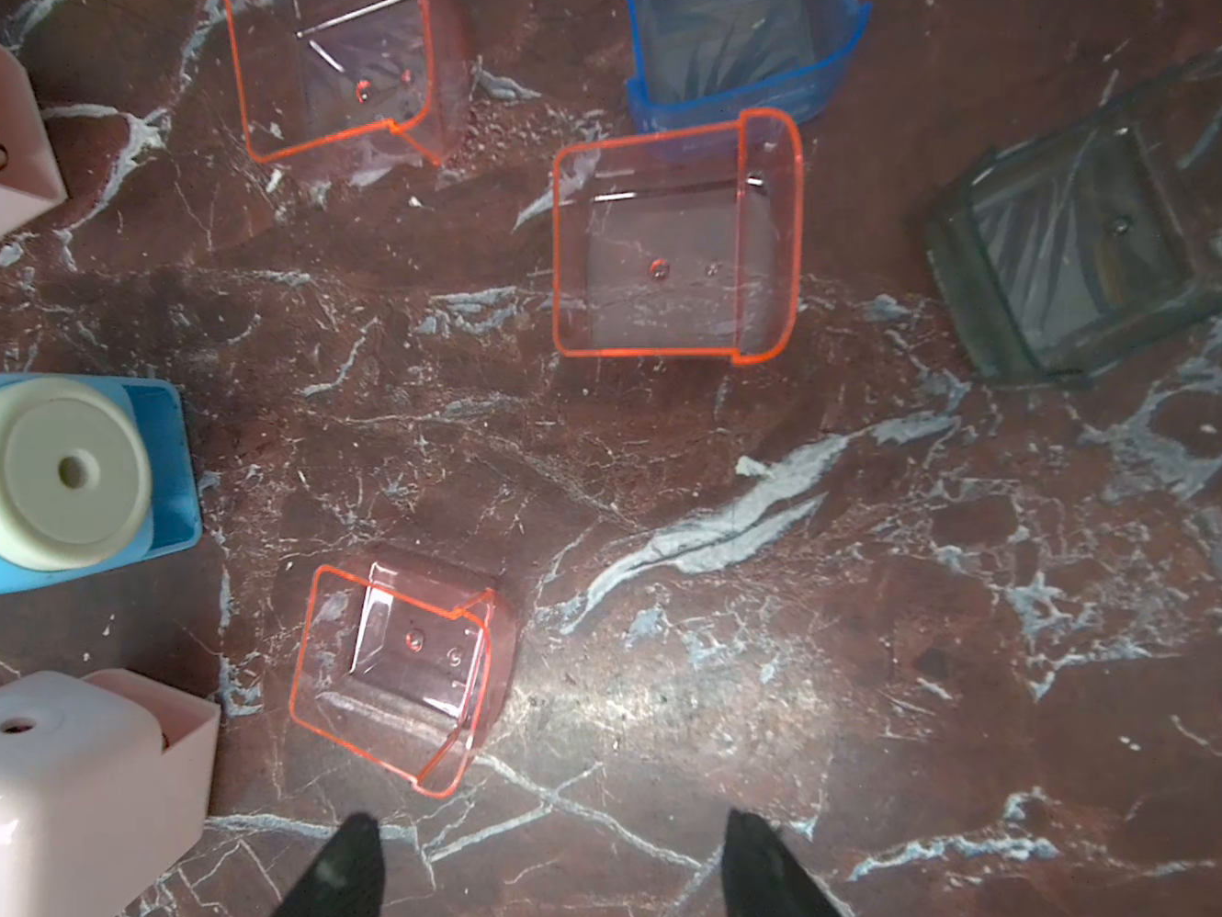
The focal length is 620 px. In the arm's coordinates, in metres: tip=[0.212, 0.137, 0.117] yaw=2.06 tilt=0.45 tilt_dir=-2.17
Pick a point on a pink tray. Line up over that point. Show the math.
Pink tray: at (396, 677)
Going straight down, the gripper lands at: (626, 638)
Offset right in the image ≈ -0.082 m
Offset up in the image ≈ -0.020 m
Image right, in the arm's axes = (cos(yaw), sin(yaw)) = (cos(2.06), sin(2.06)) = (-0.470, 0.883)
Image up, in the arm's axes = (-sin(yaw), cos(yaw)) = (-0.883, -0.470)
Move = offset right * image right + offset up * image up = -0.082 * (-0.470, 0.883) + (-0.020) * (-0.883, -0.470) = (0.056, -0.063) m
Target = tip + move = (0.212, 0.137) + (0.056, -0.063) = (0.268, 0.074) m
Distance to move = sqrt(0.056^2 + (-0.063)^2) = 0.084 m
Lined up to begin with (within 0.02 m)? 0.084 >= 0.02, so no
